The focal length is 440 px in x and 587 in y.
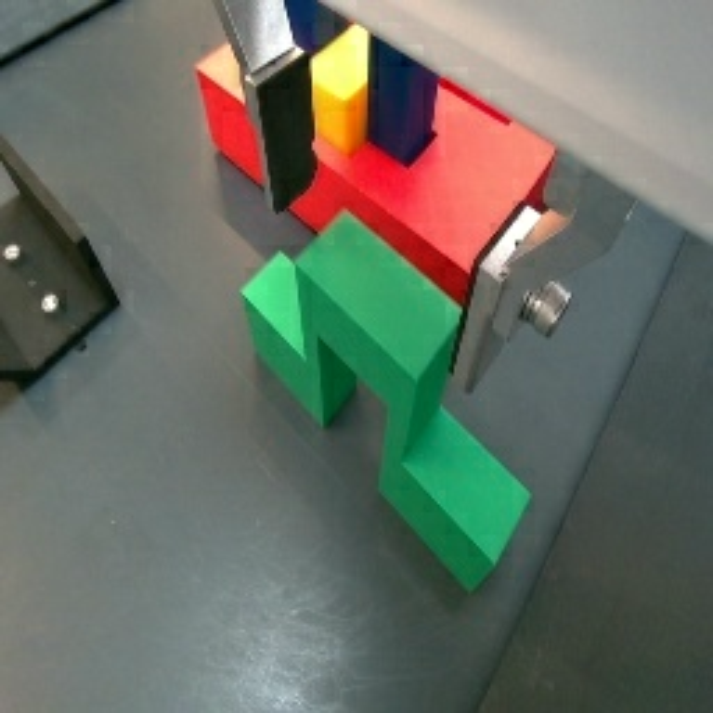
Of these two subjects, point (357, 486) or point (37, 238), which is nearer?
point (357, 486)

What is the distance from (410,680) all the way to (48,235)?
317 mm

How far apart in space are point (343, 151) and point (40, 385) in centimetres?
21.4

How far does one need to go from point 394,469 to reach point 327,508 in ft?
0.154

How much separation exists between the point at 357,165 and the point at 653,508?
0.666ft

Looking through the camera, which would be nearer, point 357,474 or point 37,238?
point 357,474

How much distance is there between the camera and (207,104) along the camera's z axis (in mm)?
323

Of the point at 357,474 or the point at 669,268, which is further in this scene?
the point at 669,268

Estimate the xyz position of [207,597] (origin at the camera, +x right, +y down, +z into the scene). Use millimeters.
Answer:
(-69, 89, 213)

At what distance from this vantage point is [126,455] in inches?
9.57

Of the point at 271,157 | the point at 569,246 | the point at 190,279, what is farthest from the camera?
the point at 190,279

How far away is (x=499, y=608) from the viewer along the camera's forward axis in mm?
211

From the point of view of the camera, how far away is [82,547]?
0.730 feet

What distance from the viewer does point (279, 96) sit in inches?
5.76

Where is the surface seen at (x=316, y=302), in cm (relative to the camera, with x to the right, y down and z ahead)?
(-1.3, -1.6, 17.5)

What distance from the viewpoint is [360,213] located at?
264mm

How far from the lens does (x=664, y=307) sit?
27.0 centimetres

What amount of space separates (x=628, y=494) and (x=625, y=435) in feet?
0.101

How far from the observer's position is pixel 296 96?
15.1 cm

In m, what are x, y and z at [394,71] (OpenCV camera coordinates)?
(0.025, -0.115, 0.233)

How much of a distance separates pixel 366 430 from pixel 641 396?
0.501 ft

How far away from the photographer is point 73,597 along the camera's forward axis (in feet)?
0.698

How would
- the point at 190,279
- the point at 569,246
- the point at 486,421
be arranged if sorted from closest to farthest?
the point at 569,246 → the point at 486,421 → the point at 190,279
